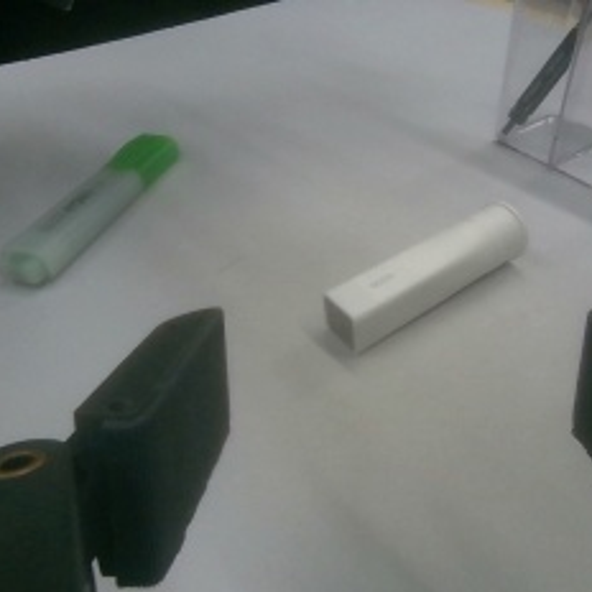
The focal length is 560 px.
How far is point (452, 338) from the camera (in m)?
0.212
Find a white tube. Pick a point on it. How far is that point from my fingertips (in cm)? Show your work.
Where the fingertips would meet: at (394, 338), depth ≈ 11.2 cm
White tube: at (427, 274), depth ≈ 20.8 cm
Forward = object depth - fingertip depth = 20.8 - 11.2 = 9.6 cm
Right of the fingertips ≈ 2.0 cm
Down from the fingertips ≈ -1.8 cm
Distance = √(forward² + right² + down²) = √(9.6² + 2.0² + (-1.8)²) = 10.0 cm
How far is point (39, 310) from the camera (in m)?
0.227
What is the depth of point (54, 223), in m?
0.248
